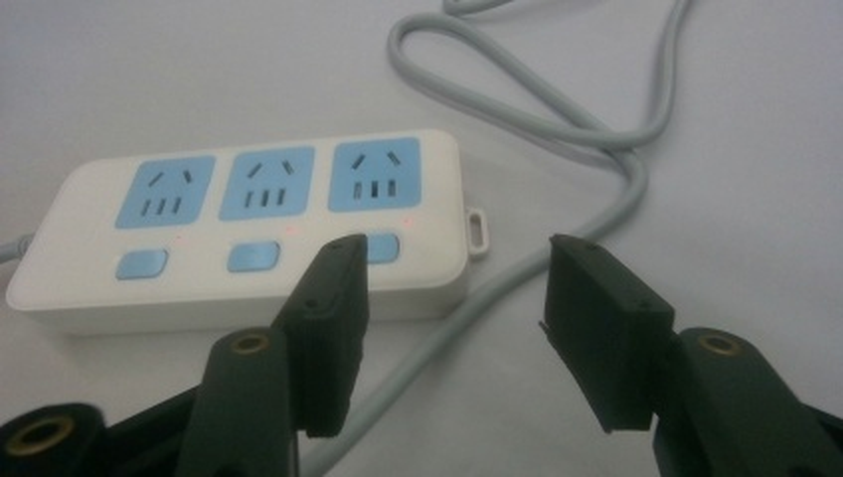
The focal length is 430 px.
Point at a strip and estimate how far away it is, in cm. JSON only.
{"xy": [239, 233], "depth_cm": 15.7}
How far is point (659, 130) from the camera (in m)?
0.182
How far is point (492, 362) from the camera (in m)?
0.153
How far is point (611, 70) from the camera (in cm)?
22.4
